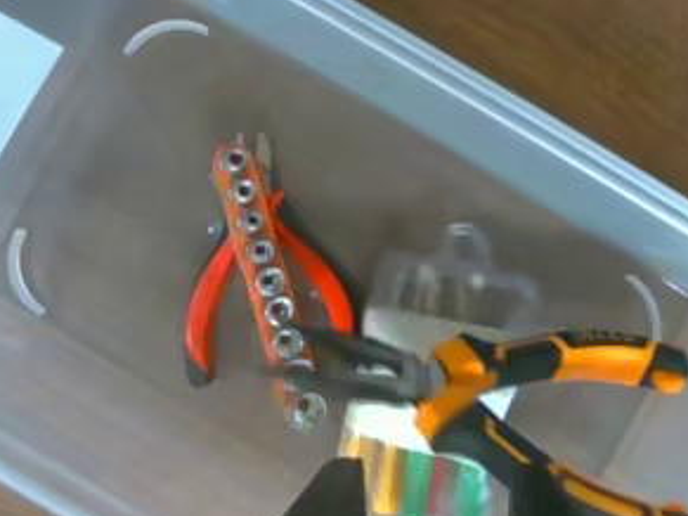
Operator: How far is the spot at x=677, y=65 from where the picture was taken? Answer in millimeters.
Robot: That's 333 mm.
Operator: Can you tell how far the spot at x=660, y=365 is from the camera? Answer in millimeters.
Robot: Somewhere near 288 mm.
Operator: the spot at x=147, y=285 or the spot at x=381, y=405 nearer to camera
Robot: Pretty sure it's the spot at x=381, y=405.
Operator: Is the gap between the camera and the spot at x=310, y=368 smaller than 700 mm?
Robot: yes
